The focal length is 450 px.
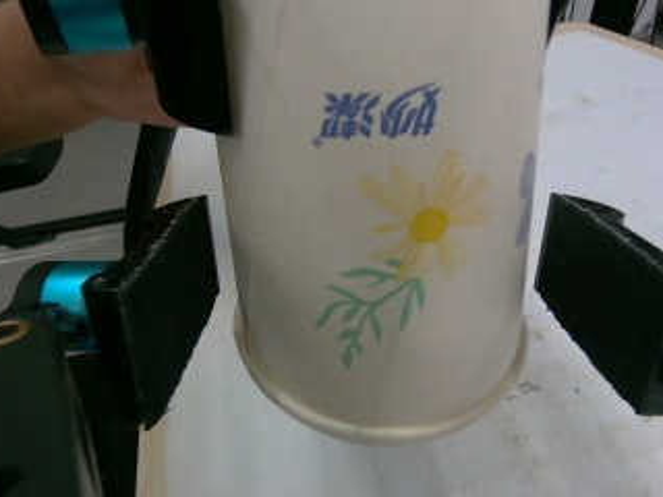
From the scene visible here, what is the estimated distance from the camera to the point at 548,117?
394mm

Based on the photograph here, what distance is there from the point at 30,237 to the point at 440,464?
5.184 feet

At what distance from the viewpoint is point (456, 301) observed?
0.086 metres

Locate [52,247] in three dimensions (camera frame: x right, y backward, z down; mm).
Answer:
(-854, -1392, -3)

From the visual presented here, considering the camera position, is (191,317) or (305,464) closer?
(191,317)

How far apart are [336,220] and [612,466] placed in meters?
0.169

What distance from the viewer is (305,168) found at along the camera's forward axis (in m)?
0.077

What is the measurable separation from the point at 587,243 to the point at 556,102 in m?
0.382

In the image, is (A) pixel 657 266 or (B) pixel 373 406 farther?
(B) pixel 373 406

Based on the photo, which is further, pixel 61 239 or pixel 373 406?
pixel 61 239

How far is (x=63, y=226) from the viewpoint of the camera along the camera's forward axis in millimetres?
1446

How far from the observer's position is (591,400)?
193 millimetres

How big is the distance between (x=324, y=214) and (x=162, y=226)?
35mm

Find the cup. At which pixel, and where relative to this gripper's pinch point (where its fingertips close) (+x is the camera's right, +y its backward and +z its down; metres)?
(380, 208), offset (-0.003, 0.035, -0.013)

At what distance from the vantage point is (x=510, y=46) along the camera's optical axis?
71 mm

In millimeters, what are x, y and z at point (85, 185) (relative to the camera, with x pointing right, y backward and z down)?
(-896, -1656, -231)

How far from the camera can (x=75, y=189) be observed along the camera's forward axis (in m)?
1.645

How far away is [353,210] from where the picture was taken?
0.078m
